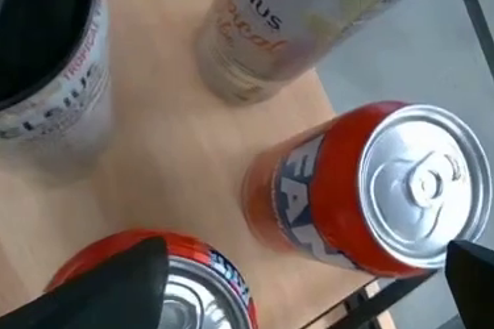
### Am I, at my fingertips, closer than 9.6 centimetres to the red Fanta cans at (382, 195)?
yes

